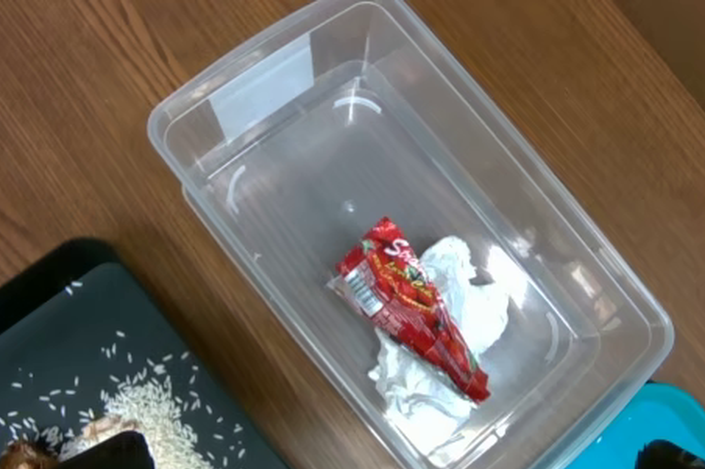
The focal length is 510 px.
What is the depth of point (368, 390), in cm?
38.8
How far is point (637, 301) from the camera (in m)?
0.327
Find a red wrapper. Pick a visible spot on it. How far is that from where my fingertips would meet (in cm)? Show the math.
Where the fingertips would meet: at (392, 461), depth ≈ 9.5 cm
Red wrapper: at (386, 287), depth ≈ 33.7 cm
Forward = object depth − fingertip depth = 33.7 − 9.5 = 24.2 cm
Right of the fingertips ≈ -0.7 cm
Down from the fingertips ≈ -3.0 cm
Straight-line distance = √(forward² + right² + down²) = √(24.2² + (-0.7)² + (-3.0)²) = 24.4 cm
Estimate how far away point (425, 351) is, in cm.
33.3
